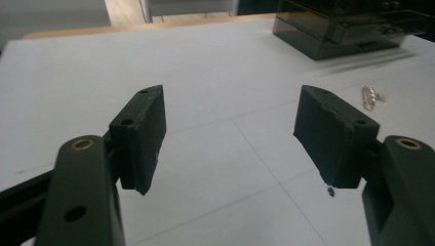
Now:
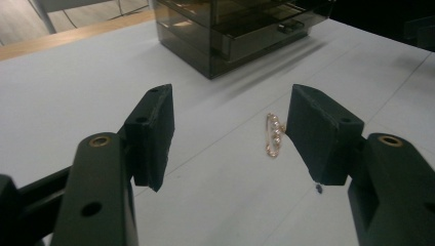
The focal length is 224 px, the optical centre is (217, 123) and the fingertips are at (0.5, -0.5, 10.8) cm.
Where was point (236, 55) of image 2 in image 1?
[346, 41]
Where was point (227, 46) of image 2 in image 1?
[340, 33]
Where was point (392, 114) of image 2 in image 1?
out of view
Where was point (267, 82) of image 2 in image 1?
[362, 70]
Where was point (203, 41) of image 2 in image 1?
[319, 29]
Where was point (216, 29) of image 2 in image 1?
[334, 20]
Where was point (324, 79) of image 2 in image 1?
[414, 76]
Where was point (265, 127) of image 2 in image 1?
[361, 94]
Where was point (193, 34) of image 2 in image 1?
[311, 24]
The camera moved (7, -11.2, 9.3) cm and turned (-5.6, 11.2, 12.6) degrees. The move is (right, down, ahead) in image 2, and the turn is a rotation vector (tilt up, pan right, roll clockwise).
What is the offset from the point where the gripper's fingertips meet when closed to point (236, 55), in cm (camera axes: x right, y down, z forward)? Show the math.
Match in image 1: (346, 41)
Lens distortion: small
Without the rotation = (346, 41) rotated by (5.6, -11.2, -12.6) degrees = (276, 2)
Shift in y = 2 − 55 = -53 px
Pixels from centre = 2 − 123 = -121 px
Depth = (focal length × move down − pixels from centre × move ahead) / shift = (224 × (-11.2) − (-121) × 9.3) / (-53) = (-2508.8 − (-1125.3)) / (-53) = -1383.5 / (-53) = 26.1 cm
Right of the camera = (x − centre x) × depth / focal length = (236 − 217) × 26.1 / 224 = 2.2 cm
Down from the camera = (y − centre y) × depth / focal length = (55 − 123) × 26.1 / 224 = -7.9 cm
From the fingertips = (right, down, depth) − fingertips = (2.2, -7.9, 26.1) − (0.5, -0.5, 10.8) = (1.7, -7.4, 15.3) cm
Between the fingers? no
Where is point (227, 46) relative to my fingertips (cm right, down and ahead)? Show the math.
Match in image 1: (340, 33)
Lens distortion: small
Without the rotation = (340, 33) rotated by (5.6, -11.2, -12.6) degrees = (269, -5)
Shift in y = -5 − 46 = -51 px
Pixels from centre = -5 − 123 = -128 px
Depth = (focal length × move down − pixels from centre × move ahead) / shift = (224 × (-11.2) − (-128) × 9.3) / (-51) = (-2508.8 − (-1190.4)) / (-51) = -1318.4 / (-51) = 25.9 cm
Right of the camera = (x − centre x) × depth / focal length = (227 − 217) × 25.9 / 224 = 1.2 cm
Down from the camera = (y − centre y) × depth / focal length = (46 − 123) × 25.9 / 224 = -8.9 cm
From the fingertips = (right, down, depth) − fingertips = (1.2, -8.9, 25.9) − (0.5, -0.5, 10.8) = (0.7, -8.4, 15.1) cm
Between the fingers? no
